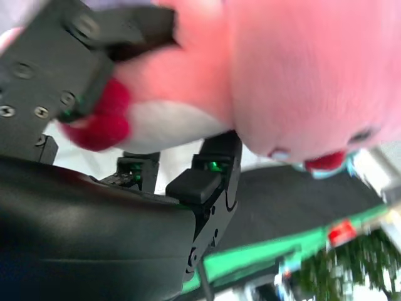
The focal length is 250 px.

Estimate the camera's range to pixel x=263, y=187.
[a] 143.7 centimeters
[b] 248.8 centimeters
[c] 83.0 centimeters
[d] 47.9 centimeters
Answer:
c
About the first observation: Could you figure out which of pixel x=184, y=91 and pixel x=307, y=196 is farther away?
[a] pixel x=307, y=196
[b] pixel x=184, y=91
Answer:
a
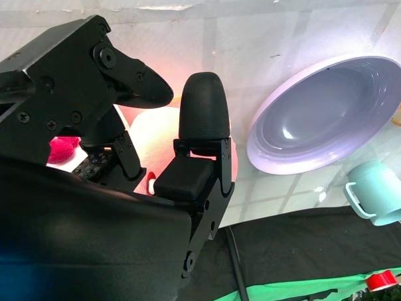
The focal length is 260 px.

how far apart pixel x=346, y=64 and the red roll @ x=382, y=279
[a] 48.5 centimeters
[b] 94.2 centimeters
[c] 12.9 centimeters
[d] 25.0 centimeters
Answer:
b
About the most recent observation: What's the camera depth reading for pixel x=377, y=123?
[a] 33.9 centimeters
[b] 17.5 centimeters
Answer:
a
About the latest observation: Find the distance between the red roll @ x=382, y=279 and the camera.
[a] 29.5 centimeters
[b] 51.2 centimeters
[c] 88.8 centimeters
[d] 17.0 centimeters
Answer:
c
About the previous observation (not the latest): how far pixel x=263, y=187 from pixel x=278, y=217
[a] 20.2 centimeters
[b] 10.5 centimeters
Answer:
b
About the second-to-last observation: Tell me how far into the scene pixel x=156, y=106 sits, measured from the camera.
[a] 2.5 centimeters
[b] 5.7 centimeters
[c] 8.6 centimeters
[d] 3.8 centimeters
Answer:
c
